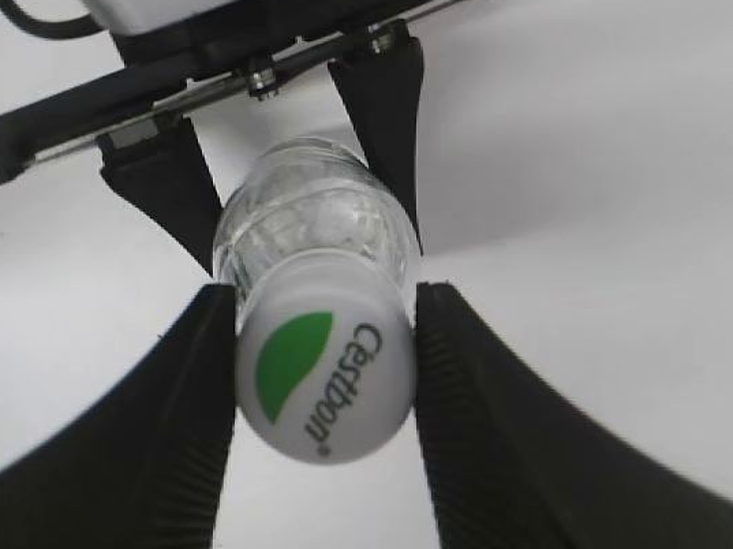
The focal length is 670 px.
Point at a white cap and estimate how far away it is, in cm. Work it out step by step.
Pixel: (326, 363)
Endpoints: (326, 251), (326, 463)
Apparent size = 463 - 251 = 212 px
Real size ≈ 3.4 cm
Depth = focal length × real size / apparent size = 670 × 3.4 / 212 = 10.7 cm
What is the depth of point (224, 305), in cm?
10.9
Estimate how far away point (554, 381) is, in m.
0.30
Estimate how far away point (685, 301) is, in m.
0.29
